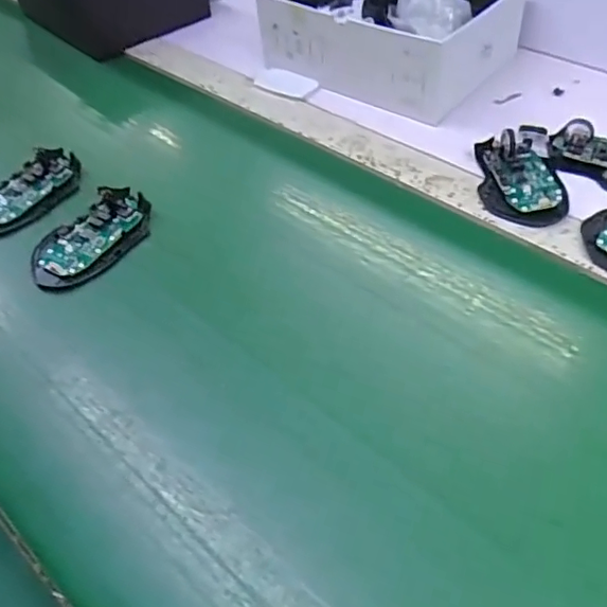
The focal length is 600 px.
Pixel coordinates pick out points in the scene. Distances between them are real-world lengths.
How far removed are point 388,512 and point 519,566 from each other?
0.252 ft

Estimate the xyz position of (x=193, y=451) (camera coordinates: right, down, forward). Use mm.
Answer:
(-71, 95, 388)

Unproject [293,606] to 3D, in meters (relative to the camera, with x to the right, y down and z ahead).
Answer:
(-0.005, 0.160, 0.321)

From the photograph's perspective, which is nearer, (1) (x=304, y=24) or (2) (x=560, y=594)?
(2) (x=560, y=594)

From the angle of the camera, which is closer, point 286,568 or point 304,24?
point 286,568

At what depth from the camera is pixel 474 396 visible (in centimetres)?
39.9

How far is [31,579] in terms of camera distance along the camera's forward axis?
1.120 ft

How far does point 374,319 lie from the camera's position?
43.8cm

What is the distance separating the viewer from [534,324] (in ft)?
1.416

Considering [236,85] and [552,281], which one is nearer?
[552,281]

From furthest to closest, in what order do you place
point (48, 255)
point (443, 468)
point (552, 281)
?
1. point (48, 255)
2. point (552, 281)
3. point (443, 468)

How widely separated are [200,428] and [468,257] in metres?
0.248

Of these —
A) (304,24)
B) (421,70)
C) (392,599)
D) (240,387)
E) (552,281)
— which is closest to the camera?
(392,599)

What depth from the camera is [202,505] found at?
36.2 centimetres

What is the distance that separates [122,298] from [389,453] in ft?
0.794

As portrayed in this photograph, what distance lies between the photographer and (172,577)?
33.0cm

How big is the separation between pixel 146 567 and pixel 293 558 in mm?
81

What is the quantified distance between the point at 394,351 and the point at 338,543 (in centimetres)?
13.7

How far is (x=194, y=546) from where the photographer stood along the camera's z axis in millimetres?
342

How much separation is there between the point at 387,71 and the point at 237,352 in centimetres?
34.9

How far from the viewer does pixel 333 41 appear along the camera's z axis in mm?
627

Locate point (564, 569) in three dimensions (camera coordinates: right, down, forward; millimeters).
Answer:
(145, 147, 332)

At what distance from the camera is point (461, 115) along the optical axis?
61.5cm
